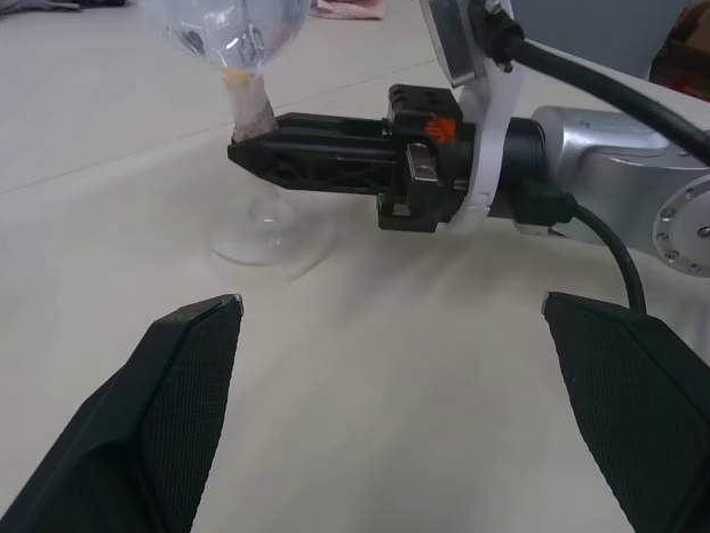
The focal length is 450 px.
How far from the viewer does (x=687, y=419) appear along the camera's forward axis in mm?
61

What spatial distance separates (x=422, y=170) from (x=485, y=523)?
0.135 m

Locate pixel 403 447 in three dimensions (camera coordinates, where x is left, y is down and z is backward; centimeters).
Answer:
(-1.9, 7.2, -18.0)

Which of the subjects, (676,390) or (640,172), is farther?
(640,172)

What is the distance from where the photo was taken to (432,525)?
0.159 meters

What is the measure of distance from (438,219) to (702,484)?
0.492ft

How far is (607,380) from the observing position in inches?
3.10

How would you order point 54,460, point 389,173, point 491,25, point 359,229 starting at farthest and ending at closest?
point 359,229 > point 389,173 > point 491,25 > point 54,460

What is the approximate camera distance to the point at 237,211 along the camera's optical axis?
0.899 feet

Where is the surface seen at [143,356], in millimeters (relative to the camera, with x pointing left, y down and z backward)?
(32, 14, -69)

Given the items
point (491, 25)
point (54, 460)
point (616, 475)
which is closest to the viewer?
point (54, 460)

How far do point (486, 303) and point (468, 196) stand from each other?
8.1 cm

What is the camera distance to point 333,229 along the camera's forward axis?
0.274 meters

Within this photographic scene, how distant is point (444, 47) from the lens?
16.7 cm

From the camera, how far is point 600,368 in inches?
3.20

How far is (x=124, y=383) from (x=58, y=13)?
575 millimetres

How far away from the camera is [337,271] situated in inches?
9.85

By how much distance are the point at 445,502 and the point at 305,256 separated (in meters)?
0.143

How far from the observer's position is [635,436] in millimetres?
71

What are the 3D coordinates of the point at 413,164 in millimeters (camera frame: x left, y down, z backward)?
(-24, -42, -185)

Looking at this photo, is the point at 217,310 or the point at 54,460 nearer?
the point at 54,460

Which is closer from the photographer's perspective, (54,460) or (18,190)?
(54,460)

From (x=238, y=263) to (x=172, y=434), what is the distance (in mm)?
183
